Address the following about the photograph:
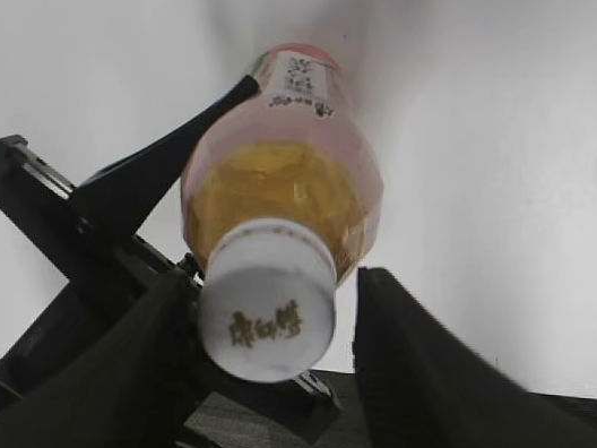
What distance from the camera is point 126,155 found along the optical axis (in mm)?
389

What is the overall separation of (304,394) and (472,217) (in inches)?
5.86

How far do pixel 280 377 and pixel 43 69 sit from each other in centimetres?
35.6

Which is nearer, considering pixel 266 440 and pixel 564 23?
pixel 564 23

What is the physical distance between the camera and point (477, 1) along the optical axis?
0.888ft

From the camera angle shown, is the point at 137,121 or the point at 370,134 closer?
the point at 370,134

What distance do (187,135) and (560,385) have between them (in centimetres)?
26.7

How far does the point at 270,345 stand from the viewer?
0.111 m

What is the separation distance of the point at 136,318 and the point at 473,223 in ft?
0.830

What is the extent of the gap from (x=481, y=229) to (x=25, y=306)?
40.0 cm

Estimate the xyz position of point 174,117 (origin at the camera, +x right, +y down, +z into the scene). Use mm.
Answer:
(-82, -71, 361)

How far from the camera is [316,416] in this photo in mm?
226

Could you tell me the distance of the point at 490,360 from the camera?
34.4 cm

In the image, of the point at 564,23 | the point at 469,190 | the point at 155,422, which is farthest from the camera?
the point at 469,190

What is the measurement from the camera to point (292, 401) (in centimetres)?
22.0

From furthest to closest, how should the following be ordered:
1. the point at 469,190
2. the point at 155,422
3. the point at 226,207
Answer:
the point at 469,190, the point at 226,207, the point at 155,422

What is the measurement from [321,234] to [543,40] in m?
0.199

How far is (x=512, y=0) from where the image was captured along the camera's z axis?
26.5 centimetres

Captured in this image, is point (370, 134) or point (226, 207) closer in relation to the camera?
point (226, 207)

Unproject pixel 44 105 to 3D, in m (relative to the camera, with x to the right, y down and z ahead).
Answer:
(-0.187, -0.087, 0.400)

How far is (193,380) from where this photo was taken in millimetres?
193

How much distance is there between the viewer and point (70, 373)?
8.0 centimetres

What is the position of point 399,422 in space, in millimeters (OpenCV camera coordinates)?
(16, 31, 90)
